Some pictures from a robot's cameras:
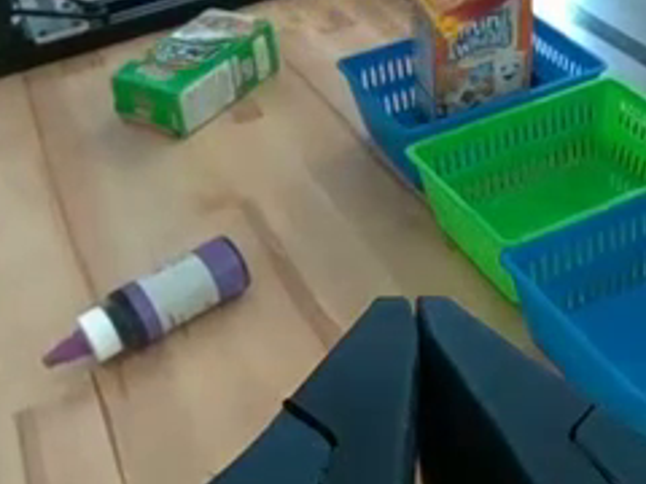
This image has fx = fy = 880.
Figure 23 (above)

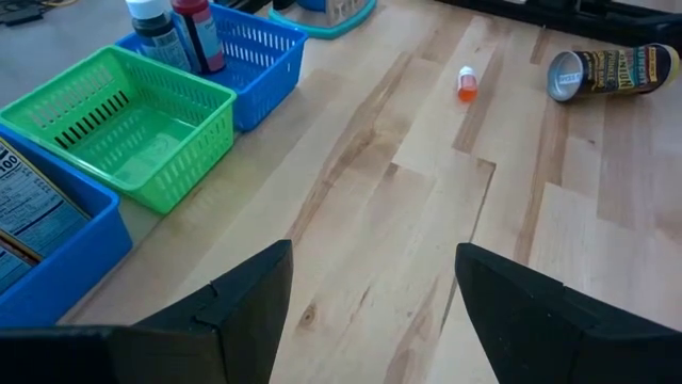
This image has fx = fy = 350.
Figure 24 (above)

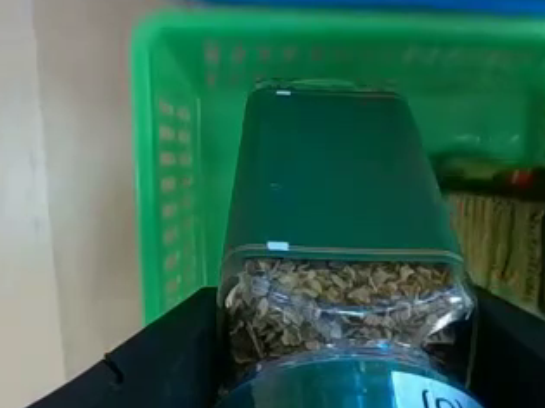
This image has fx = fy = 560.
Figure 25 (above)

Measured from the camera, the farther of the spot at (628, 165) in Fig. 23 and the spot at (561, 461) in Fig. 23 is the spot at (628, 165) in Fig. 23.
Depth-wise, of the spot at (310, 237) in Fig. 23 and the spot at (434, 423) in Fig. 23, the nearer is the spot at (434, 423) in Fig. 23.
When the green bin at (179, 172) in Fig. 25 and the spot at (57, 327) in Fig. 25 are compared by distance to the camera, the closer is the green bin at (179, 172) in Fig. 25.
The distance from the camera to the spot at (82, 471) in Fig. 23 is forty-four centimetres.
